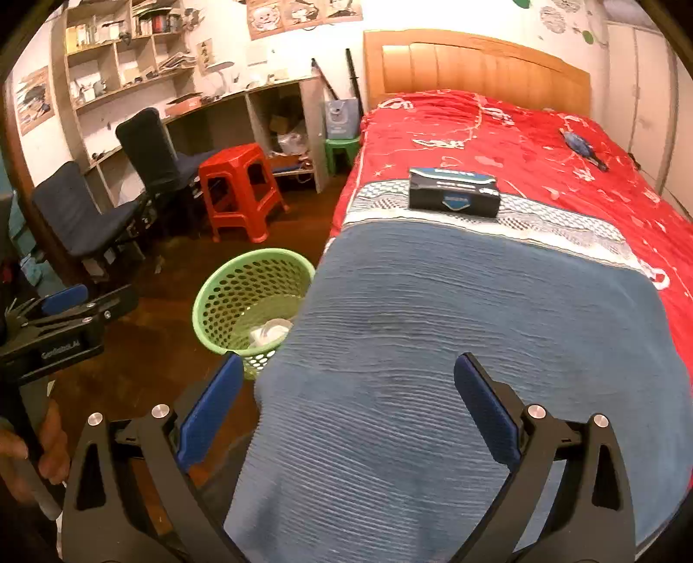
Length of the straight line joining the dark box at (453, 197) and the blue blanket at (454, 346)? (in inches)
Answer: 11.7 inches
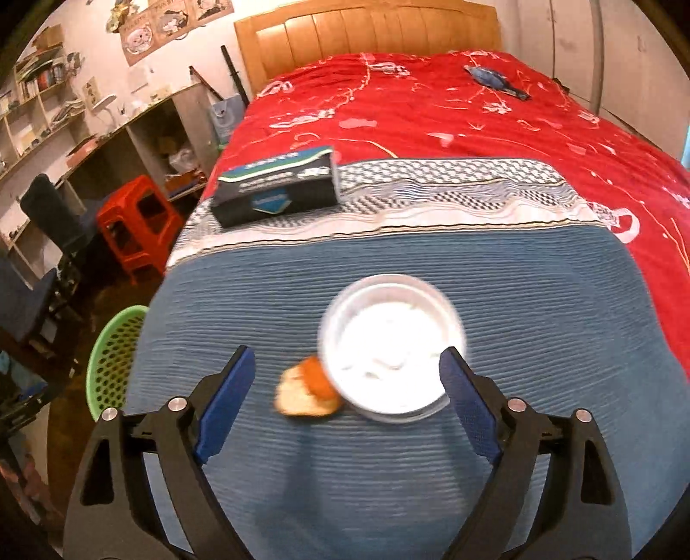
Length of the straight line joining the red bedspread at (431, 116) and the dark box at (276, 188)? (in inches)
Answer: 16.7 inches
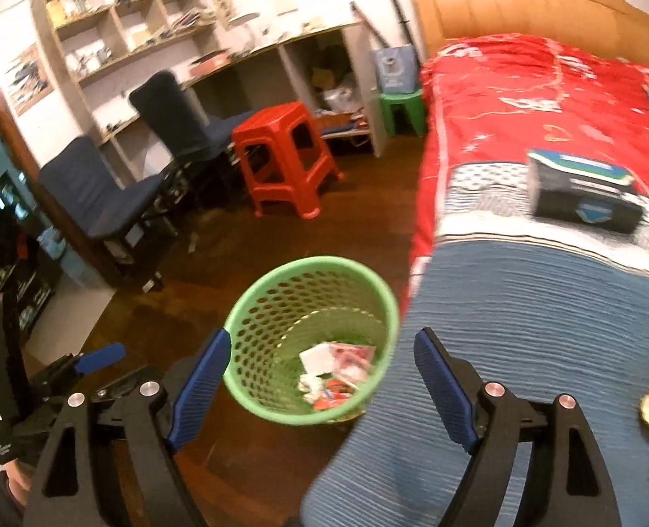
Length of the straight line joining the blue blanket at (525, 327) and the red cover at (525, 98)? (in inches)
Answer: 27.2 inches
